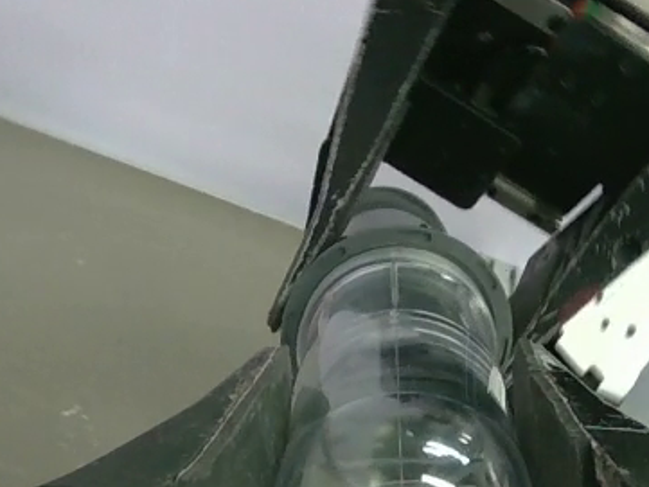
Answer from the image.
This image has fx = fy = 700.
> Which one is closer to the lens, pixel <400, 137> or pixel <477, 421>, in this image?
Pixel <477, 421>, it seems.
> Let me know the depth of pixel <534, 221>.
I'd estimate 25.1 cm.
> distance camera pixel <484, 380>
I'd estimate 13.6 cm.
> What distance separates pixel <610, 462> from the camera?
8.1 cm.
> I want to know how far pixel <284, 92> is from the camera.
Roughly 76.7 cm from the viewpoint.
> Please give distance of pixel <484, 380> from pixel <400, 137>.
The distance is about 13.1 cm.
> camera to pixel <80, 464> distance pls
I'd estimate 51.3 cm.
